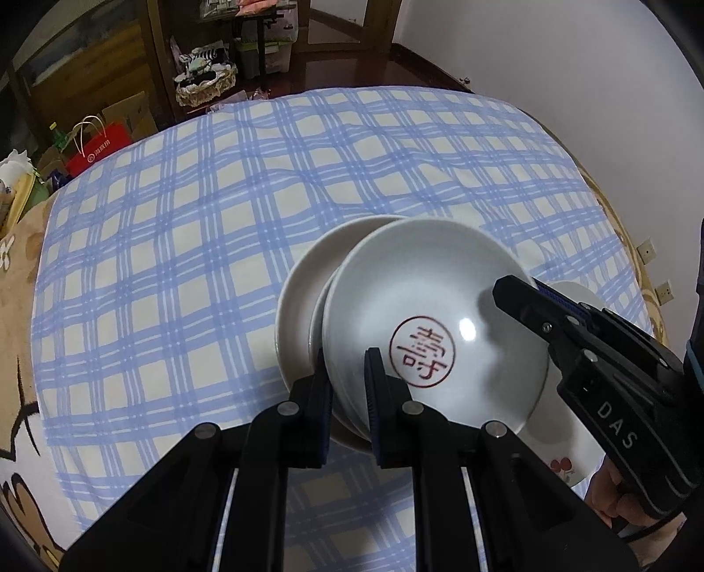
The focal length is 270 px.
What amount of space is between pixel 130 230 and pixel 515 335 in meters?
0.33

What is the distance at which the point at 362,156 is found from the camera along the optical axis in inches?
10.14

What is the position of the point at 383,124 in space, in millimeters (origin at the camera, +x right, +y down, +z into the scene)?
(42, -198, 287)

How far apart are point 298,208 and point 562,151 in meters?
0.51

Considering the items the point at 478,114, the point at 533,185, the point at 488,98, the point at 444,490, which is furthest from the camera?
the point at 488,98

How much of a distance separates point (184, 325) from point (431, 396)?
176mm

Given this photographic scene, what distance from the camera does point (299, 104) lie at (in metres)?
0.28

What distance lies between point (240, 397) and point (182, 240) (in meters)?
0.14

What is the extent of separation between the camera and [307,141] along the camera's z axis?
0.854 feet

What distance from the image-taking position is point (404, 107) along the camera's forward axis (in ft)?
1.00

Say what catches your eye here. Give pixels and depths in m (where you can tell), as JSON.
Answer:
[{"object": "white cherry plate", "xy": [567, 462]}, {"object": "blue-checked tablecloth", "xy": [175, 264], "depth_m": 0.194}]

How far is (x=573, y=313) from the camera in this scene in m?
0.09

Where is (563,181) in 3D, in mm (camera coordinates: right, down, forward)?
(329, -162, 295)

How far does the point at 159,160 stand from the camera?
0.24 metres

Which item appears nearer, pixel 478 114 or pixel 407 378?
pixel 407 378

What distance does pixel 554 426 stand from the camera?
132 millimetres

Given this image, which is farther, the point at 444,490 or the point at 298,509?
the point at 298,509

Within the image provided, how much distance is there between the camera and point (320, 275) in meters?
0.14
